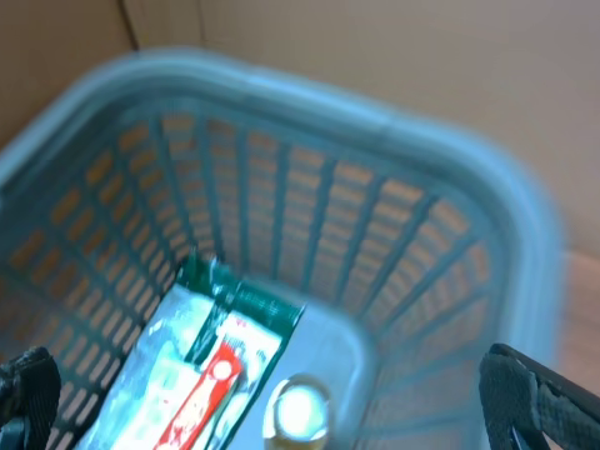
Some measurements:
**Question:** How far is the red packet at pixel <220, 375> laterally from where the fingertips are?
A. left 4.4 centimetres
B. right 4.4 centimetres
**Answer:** A.

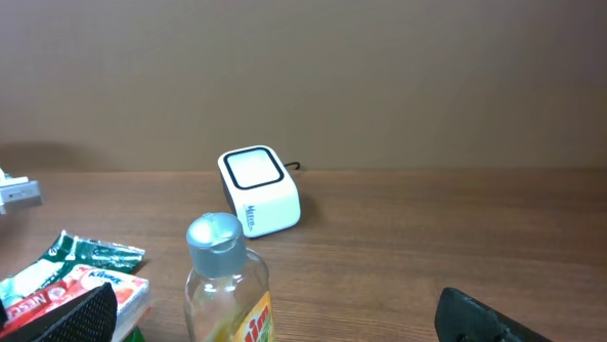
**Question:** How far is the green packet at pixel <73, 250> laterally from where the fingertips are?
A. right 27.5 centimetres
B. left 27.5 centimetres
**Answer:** B.

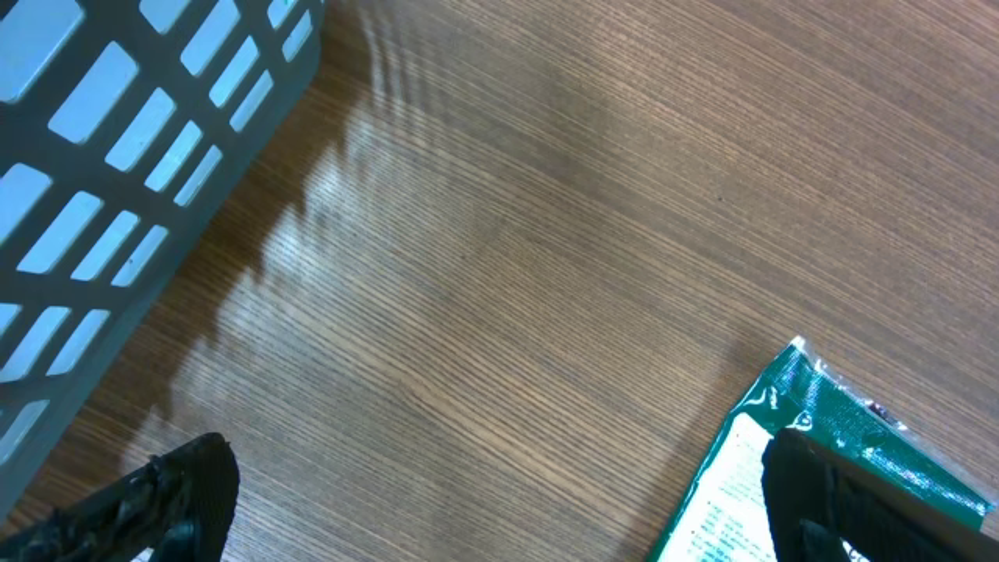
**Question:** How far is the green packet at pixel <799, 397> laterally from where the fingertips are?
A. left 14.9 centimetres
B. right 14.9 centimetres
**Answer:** B.

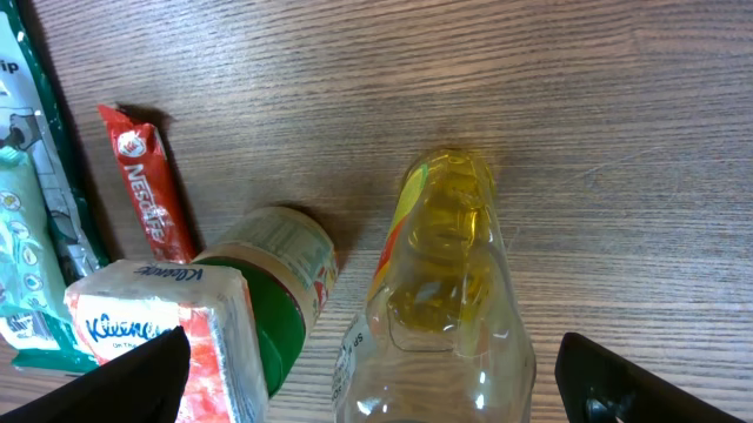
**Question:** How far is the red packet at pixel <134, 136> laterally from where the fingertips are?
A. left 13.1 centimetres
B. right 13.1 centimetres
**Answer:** A.

